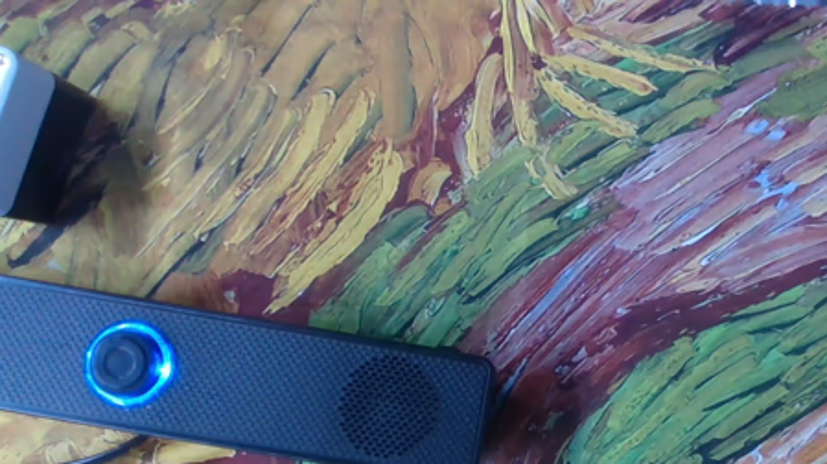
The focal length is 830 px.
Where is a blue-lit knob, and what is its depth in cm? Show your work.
Location: (128, 356)
Opposite edges: (98, 394), (159, 333)
Size in the image = √((159 − 98)² + (394 − 333)²) = 86 px
Real size ≈ 3.6 cm
Distance from the camera = focal length × real size ÷ size in the image = 830 × 3.6 ÷ 86 = 34.7 cm
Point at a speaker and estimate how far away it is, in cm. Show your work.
Location: (50, 350)
Opposite edges: (195, 440), (216, 313)
Size in the image = √((216 − 195)² + (440 − 313)²) = 129 px
Real size ≈ 5.6 cm
Distance from the camera = focal length × real size ÷ size in the image = 830 × 5.6 ÷ 129 = 36.0 cm
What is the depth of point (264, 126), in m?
0.419
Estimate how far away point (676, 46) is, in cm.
42.3
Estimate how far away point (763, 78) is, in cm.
42.4
